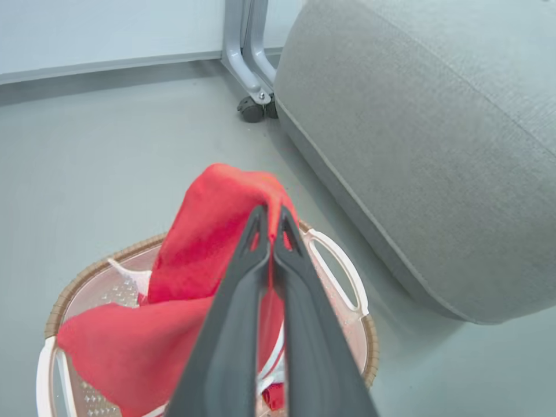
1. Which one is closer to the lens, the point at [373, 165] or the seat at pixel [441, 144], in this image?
the seat at pixel [441, 144]
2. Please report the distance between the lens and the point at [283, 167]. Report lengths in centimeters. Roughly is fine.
62 centimeters
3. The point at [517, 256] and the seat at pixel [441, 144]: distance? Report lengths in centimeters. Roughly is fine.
14 centimeters
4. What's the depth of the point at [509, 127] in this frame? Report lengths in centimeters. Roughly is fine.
29 centimeters
